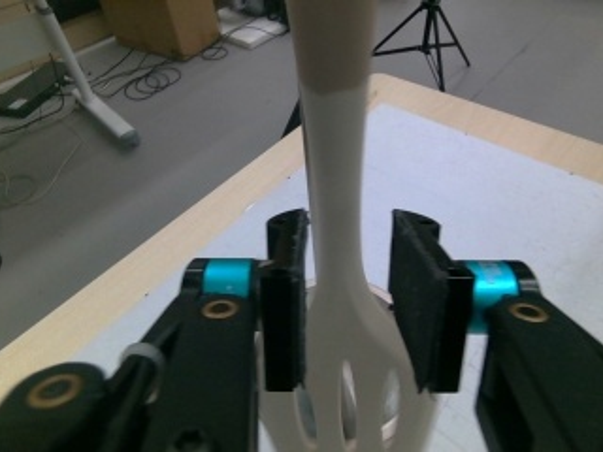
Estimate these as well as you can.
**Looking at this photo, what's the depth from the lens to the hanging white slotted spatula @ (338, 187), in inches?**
Around 3.7 inches.

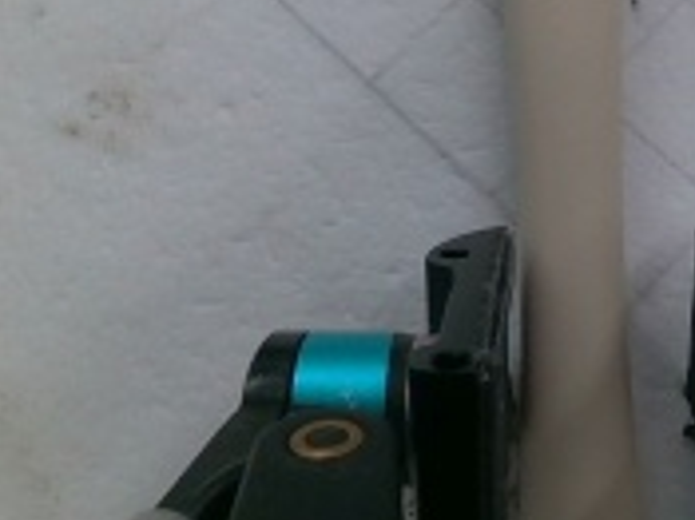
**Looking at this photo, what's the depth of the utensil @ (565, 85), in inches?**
Around 4.4 inches.

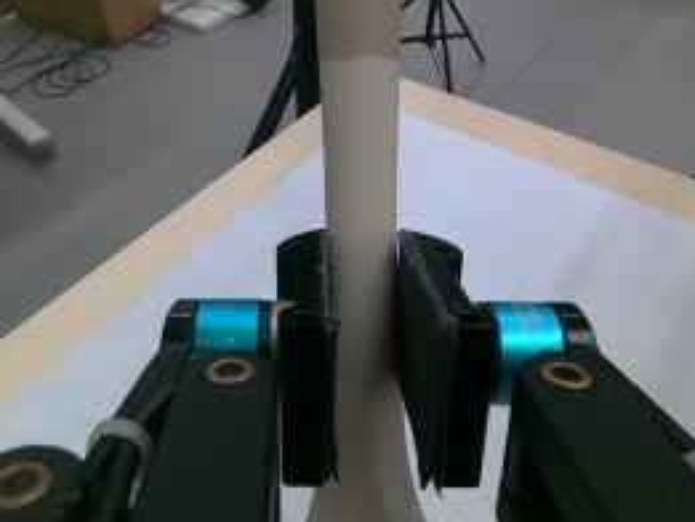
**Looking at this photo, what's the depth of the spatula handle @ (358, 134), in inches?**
Around 3.8 inches.

